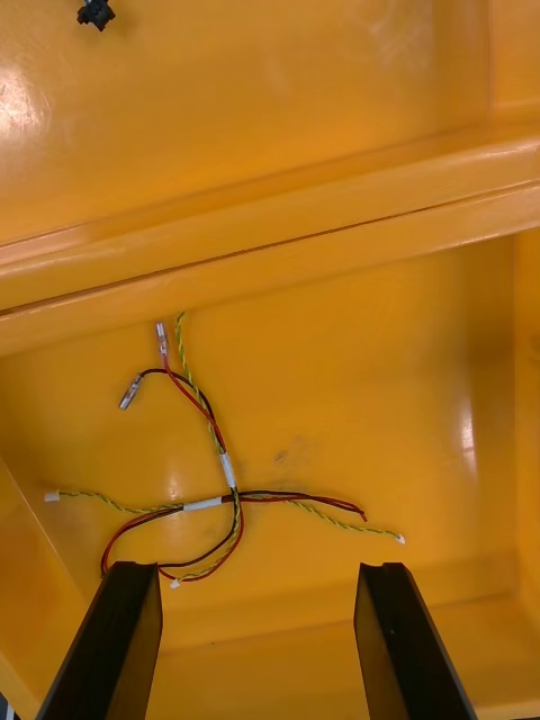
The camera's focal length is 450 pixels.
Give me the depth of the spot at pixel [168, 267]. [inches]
That's 6.0 in.
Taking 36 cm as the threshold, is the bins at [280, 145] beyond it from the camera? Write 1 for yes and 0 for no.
0
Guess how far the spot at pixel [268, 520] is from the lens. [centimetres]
27.8 cm or so.
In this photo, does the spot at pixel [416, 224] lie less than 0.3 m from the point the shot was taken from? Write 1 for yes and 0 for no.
1
